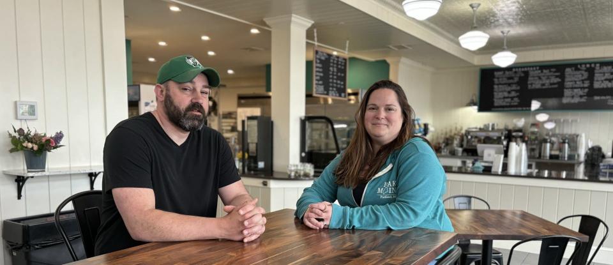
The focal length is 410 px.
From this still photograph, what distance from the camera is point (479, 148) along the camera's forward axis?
267 inches

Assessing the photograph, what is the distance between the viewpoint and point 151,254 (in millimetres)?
1200

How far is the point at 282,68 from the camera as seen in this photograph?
433 cm

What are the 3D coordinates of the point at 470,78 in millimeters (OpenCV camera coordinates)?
(3192, -1045, 7895)

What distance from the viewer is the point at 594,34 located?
5.87 metres

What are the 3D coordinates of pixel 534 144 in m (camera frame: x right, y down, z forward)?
(3.94, 0.21, 7.00)

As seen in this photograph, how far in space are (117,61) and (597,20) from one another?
18.3 ft

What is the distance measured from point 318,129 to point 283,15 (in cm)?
140

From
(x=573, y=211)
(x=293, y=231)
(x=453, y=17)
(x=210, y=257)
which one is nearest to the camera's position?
(x=210, y=257)

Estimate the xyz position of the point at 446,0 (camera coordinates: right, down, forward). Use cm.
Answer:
(154, -145, 447)

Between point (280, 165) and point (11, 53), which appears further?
point (280, 165)

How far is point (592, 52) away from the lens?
658cm

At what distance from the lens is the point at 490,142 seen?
7.25 metres

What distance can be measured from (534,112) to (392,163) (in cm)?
663

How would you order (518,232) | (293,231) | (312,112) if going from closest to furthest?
1. (293,231)
2. (518,232)
3. (312,112)

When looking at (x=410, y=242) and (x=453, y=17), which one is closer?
(x=410, y=242)

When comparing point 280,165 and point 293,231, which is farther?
point 280,165

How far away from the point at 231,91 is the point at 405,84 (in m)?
6.01

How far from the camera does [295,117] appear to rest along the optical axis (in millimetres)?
4410

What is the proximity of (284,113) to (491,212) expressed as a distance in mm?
2294

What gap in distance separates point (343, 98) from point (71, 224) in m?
3.37

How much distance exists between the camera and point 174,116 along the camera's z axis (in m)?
1.59

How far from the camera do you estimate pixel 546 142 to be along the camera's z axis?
22.2 feet
